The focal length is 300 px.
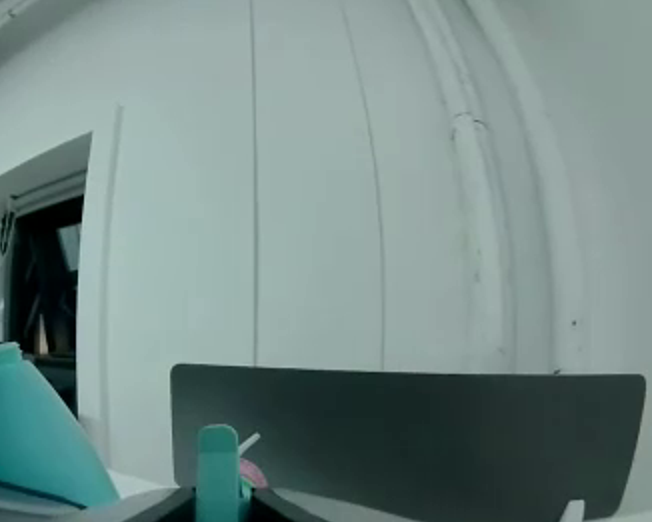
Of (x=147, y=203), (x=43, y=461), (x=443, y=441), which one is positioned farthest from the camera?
(x=147, y=203)

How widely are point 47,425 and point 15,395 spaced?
0.075ft

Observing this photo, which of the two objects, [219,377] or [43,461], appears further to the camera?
[219,377]

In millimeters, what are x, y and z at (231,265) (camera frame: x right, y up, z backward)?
(-229, -5, -723)

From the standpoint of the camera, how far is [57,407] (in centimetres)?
10.1

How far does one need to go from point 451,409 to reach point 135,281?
775 mm

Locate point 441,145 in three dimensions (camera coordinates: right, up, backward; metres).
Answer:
(0.300, 0.297, -0.806)

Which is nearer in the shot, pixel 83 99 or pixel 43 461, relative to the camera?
pixel 43 461

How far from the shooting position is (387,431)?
395 mm

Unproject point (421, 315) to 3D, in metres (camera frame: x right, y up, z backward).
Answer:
(0.219, -0.116, -0.705)

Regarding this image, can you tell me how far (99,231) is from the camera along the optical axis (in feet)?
2.365

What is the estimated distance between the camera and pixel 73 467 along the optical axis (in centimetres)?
8.8

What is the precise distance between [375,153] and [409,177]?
0.102 metres

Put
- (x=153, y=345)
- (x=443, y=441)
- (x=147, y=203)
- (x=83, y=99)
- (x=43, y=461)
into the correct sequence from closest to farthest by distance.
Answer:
1. (x=43, y=461)
2. (x=443, y=441)
3. (x=153, y=345)
4. (x=147, y=203)
5. (x=83, y=99)

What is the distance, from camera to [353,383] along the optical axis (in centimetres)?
41.0

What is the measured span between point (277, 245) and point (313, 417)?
438mm

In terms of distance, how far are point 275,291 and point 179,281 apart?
0.254m

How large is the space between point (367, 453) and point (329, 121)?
0.771 m

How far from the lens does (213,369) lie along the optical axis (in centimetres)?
42.2

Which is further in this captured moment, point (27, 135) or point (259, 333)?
point (27, 135)

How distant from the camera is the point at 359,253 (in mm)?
735

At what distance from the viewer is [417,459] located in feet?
1.265

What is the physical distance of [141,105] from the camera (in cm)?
84.9
